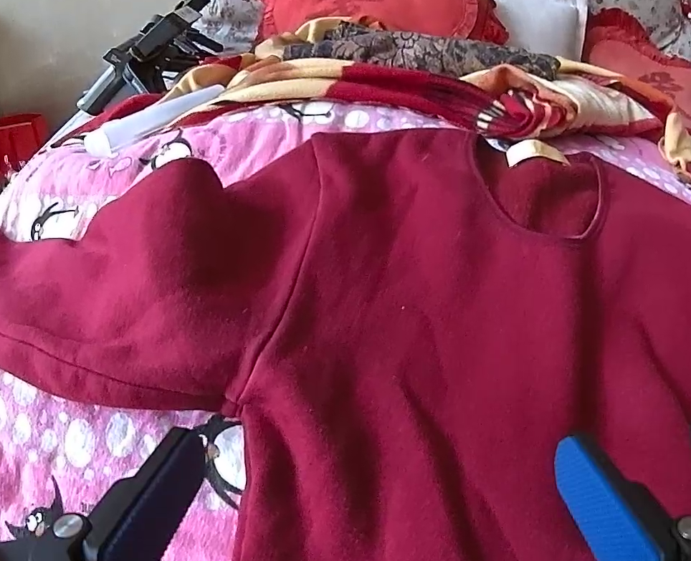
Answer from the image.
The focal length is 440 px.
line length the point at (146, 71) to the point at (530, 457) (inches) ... 23.0
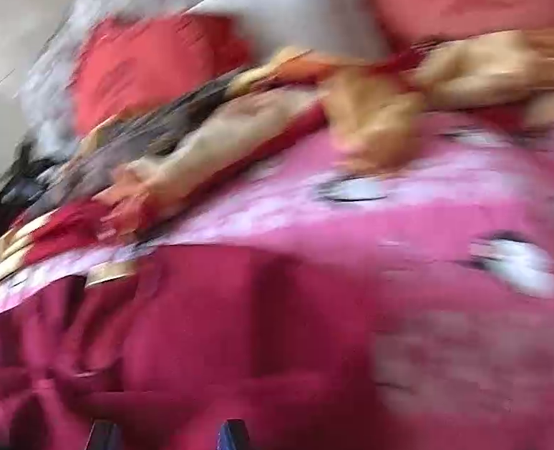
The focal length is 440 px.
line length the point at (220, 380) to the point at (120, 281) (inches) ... 5.3
